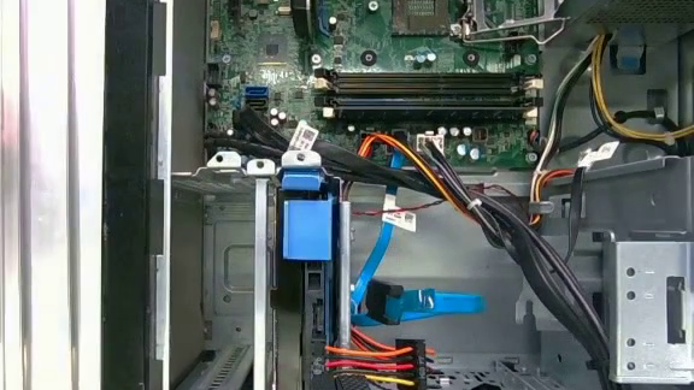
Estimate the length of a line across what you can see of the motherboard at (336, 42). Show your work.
Real size ≈ 24.4 cm
Edges: (208, 42), (538, 44)
Size in pixels = √((538 - 208)² + (44 - 42)²) = 330 px
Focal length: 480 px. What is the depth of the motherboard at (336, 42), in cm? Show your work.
Depth = focal length · real size / size in pixels = 480 · 24.4 / 330 = 35.5 cm
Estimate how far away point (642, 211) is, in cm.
23.7
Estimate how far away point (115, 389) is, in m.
0.196
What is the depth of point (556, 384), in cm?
32.1
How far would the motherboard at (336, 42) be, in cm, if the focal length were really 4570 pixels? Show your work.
Depth = focal length · real size / size in pixels = 4570 · 24.4 / 330 = 337.9 cm
